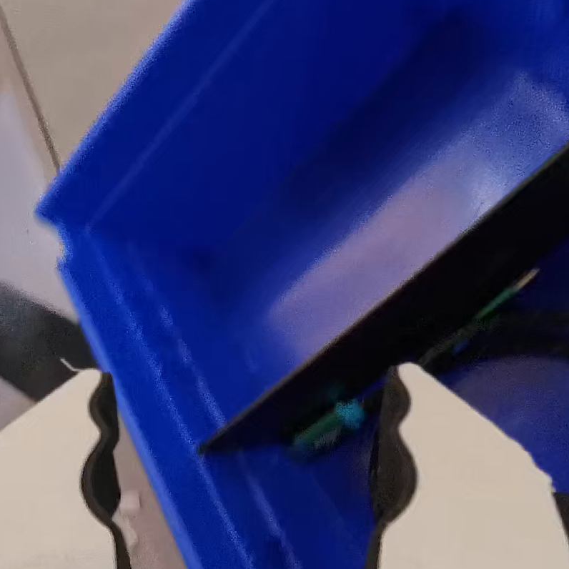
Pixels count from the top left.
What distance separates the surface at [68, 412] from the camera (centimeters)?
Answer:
10.3 centimeters
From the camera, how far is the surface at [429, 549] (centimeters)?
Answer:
7.4 centimeters
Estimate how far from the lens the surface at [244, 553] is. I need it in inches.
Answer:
7.9 inches
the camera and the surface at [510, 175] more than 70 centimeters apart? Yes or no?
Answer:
no
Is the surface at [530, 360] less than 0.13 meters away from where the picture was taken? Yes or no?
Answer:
no
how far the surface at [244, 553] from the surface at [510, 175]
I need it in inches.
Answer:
7.7 inches
